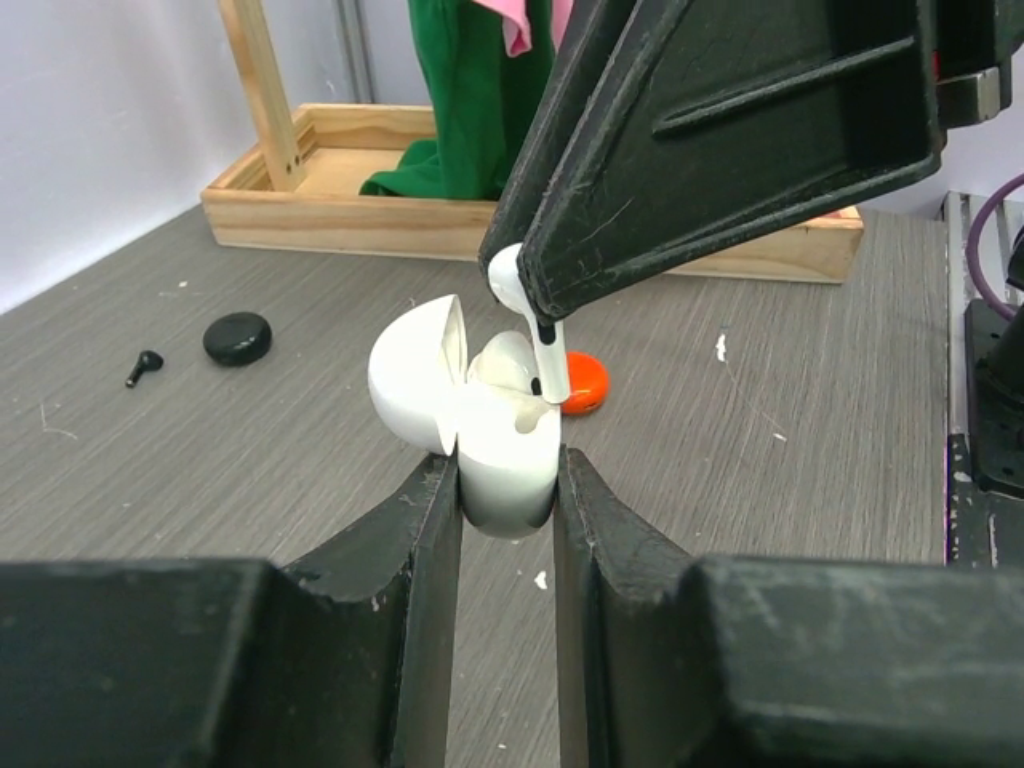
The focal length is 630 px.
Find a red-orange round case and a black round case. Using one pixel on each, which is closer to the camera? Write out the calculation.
Red-orange round case: pixel (586, 383), depth ≈ 41.2 cm
Black round case: pixel (237, 338), depth ≈ 46.0 cm
Compare the depths: 41.2 < 46.0
Closer to the camera: red-orange round case
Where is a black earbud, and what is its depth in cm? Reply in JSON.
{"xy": [144, 367], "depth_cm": 46.0}
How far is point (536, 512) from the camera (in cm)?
12.2
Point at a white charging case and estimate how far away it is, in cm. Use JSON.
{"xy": [509, 456], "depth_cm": 11.7}
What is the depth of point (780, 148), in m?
0.114
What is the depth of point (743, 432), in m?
0.402
